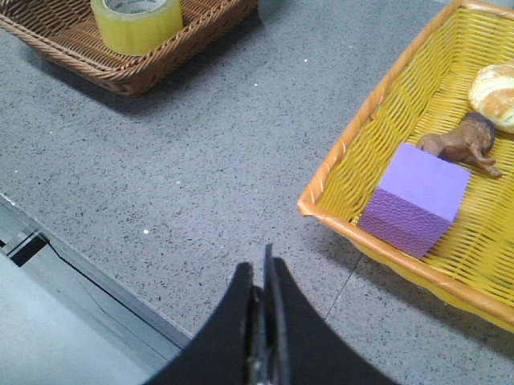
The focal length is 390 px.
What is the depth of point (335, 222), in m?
0.29
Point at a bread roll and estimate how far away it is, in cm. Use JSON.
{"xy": [496, 85], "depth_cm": 41.9}
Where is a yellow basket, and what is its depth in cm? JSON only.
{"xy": [353, 160], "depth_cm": 35.7}
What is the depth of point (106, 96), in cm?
48.3
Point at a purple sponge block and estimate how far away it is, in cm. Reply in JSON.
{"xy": [414, 200], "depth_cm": 30.1}
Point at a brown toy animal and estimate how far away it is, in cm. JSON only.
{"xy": [461, 141], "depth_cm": 39.3}
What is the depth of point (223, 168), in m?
0.41
